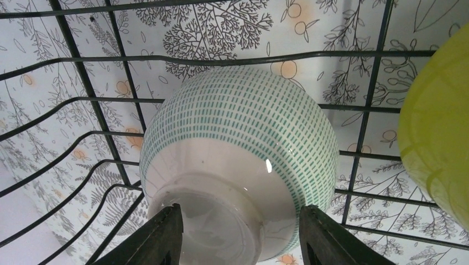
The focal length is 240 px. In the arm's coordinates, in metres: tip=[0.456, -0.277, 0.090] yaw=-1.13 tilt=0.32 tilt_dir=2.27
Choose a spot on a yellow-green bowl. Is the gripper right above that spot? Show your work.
Yellow-green bowl: at (433, 118)
Where the gripper would land: (240, 218)
Error right in the image ≈ 0.065 m
Error up in the image ≈ 0.037 m
Image right, in the arm's axes = (cos(yaw), sin(yaw)) = (cos(-1.13), sin(-1.13)) = (0.427, -0.904)
Image up, in the arm's axes = (-sin(yaw), cos(yaw)) = (0.904, 0.427)
Move = error right · image right + error up · image up = 0.065 · (0.427, -0.904) + 0.037 · (0.904, 0.427) = (0.061, -0.043) m
New position = tip + move = (0.456, -0.277) + (0.061, -0.043) = (0.517, -0.320) m
Distance to move = √(0.061² + (-0.043)²) = 0.075 m
Lined up (within 0.02 m)? 0.075 ≥ 0.02, so no
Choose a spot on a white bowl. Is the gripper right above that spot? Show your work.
White bowl: at (240, 155)
Where the gripper would land: (240, 218)
Error right in the image ≈ -0.002 m
Error up in the image ≈ 0.023 m
Image right, in the arm's axes = (cos(yaw), sin(yaw)) = (cos(-1.13), sin(-1.13)) = (0.427, -0.904)
Image up, in the arm's axes = (-sin(yaw), cos(yaw)) = (0.904, 0.427)
Move = error right · image right + error up · image up = -0.002 · (0.427, -0.904) + 0.023 · (0.904, 0.427) = (0.020, 0.012) m
New position = tip + move = (0.456, -0.277) + (0.020, 0.012) = (0.476, -0.265) m
Distance to move = √(0.020² + 0.012²) = 0.023 m
Lined up (within 0.02 m)? 0.023 ≥ 0.02, so no
